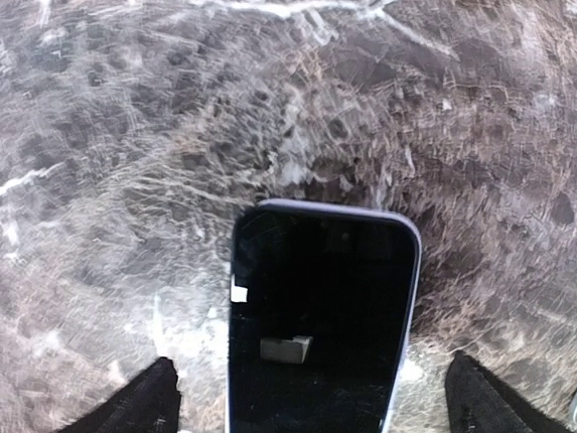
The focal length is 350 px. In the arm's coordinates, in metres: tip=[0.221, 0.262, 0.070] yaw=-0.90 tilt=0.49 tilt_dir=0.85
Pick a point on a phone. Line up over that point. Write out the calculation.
Phone: at (325, 274)
Going straight down, the gripper lands at: (323, 337)
Offset right in the picture: about 0.001 m
Offset up in the picture: about 0.026 m
Picture right, in the arm's axes = (cos(yaw), sin(yaw)) = (cos(-0.90), sin(-0.90)) = (0.622, -0.783)
Picture up, in the arm's axes = (-sin(yaw), cos(yaw)) = (0.783, 0.622)
Move = offset right * picture right + offset up * picture up = 0.001 * (0.622, -0.783) + 0.026 * (0.783, 0.622) = (0.021, 0.015) m
New position = tip + move = (0.221, 0.262) + (0.021, 0.015) = (0.242, 0.277) m
Distance to move = sqrt(0.021^2 + 0.015^2) = 0.026 m
Already lined up (within 0.02 m)? 0.026 >= 0.02, so no
